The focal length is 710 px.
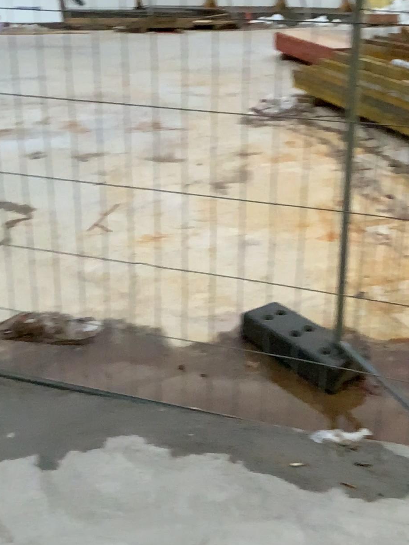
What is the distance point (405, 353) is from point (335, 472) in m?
1.30

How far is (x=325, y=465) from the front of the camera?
2.35 m

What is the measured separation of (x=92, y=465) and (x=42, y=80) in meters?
1.34

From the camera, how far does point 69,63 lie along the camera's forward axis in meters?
2.48

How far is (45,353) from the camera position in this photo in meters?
3.35

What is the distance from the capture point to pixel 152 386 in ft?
10.2

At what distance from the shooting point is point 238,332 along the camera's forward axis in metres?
3.58

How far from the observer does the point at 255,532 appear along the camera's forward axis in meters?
2.08

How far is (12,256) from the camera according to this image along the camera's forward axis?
4139 mm

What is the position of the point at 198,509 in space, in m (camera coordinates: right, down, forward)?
(-0.01, 0.71, 2.18)

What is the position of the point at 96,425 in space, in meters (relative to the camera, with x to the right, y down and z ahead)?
(-0.39, 0.55, 2.62)

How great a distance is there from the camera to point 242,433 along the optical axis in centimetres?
255

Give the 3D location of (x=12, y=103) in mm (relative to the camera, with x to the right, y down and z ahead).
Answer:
(-699, -616, 2569)

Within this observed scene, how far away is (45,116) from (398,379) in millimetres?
1924

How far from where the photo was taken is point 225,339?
142 inches
